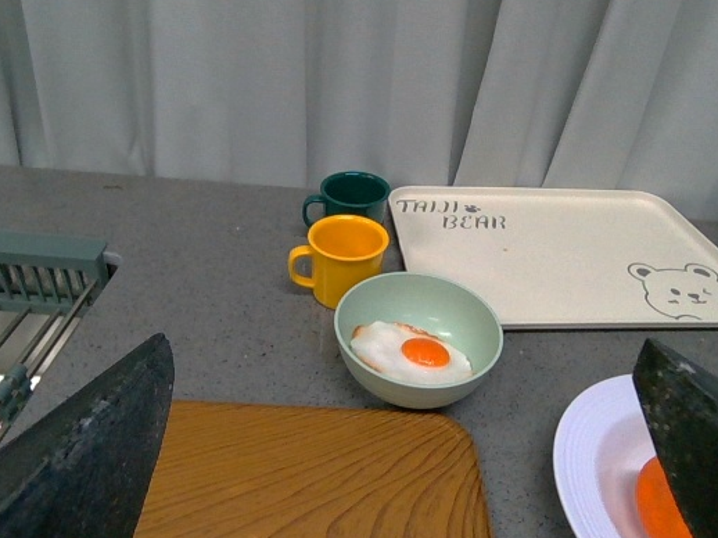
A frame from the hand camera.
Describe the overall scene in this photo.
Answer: A dark speckled tabletop holds several kitchen items, including a pale green bowl with a fried egg in it, a yellow mug, a dark green mug and a cream tray with a bear drawing. A brown wooden board lies in the foreground, with part of a rack on the left and a white plate holding an orange object on the right. A light grey curtain hangs behind the table.
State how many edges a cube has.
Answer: A cube has 12 edges.
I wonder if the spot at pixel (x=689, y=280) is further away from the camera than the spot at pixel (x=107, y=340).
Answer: yes
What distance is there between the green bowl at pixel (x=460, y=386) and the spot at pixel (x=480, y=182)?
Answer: 0.404 m
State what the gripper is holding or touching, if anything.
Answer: The gripper does not appear to be holding or touching anything.
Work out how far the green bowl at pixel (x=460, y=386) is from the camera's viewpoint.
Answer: 0.407 m
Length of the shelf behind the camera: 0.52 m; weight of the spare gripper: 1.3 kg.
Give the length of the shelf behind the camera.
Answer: The shelf behind the camera is 0.52 m long.
